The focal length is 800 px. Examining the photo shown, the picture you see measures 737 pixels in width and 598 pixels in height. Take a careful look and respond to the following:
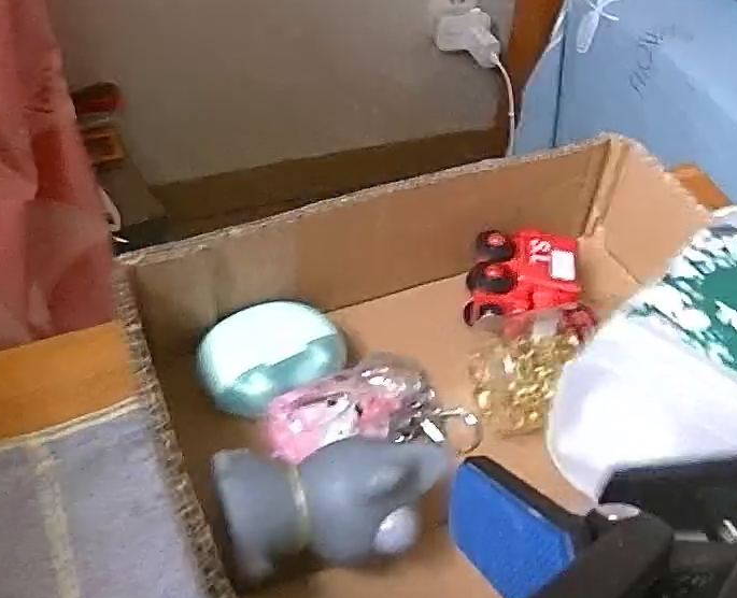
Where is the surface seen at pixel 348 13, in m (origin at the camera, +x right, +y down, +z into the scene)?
(-0.020, -0.415, 1.123)

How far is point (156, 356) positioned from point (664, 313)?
0.684 ft

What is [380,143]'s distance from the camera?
131.9cm

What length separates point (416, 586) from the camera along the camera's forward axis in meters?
0.268

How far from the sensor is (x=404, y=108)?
4.217 ft

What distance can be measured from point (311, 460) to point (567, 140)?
0.903 m

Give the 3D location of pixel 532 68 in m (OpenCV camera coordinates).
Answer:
(0.242, -0.323, 1.100)

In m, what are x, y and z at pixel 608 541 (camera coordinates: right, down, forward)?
(0.031, 0.030, 0.096)

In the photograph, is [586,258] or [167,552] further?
[586,258]

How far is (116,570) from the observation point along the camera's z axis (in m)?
0.275

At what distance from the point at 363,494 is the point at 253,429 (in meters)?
0.083

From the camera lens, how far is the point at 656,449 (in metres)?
0.185

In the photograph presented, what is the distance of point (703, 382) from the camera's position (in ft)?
0.563

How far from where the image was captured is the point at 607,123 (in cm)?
98.2

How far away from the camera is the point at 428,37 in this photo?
120.8cm

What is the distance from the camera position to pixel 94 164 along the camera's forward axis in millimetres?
950

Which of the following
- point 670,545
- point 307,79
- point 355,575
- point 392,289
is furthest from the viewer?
point 307,79

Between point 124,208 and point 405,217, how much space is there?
671mm

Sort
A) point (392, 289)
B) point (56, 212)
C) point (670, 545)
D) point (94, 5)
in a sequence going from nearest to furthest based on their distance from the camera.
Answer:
point (670, 545)
point (392, 289)
point (56, 212)
point (94, 5)

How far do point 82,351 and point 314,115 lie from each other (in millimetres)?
932

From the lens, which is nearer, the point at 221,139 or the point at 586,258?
the point at 586,258

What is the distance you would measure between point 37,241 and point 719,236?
703mm

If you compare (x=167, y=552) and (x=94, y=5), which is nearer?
(x=167, y=552)
